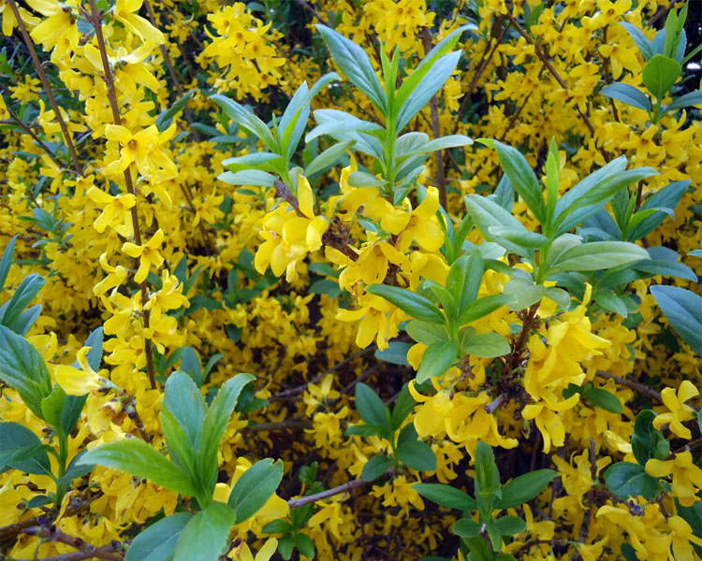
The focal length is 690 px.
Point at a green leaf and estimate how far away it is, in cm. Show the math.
Location: (140, 464)
Edge pixels: (89, 450), (196, 489)
Size in the image = √((196 - 89)² + (489 - 450)²) = 114 px
Physical size ≈ 5.5 cm
Depth = focal length · physical size / size in the image = 690 · 5.5 / 114 = 33.3 cm
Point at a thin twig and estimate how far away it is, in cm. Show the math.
Location: (330, 492)
Edge pixels: (287, 505), (392, 472)
Size in the image = √((392 - 287)² + (505 - 472)²) = 110 px
Physical size ≈ 7.4 cm
Depth = focal length · physical size / size in the image = 690 · 7.4 / 110 = 46.4 cm
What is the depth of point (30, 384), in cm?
41.3
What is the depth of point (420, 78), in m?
0.36
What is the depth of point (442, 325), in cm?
36.5
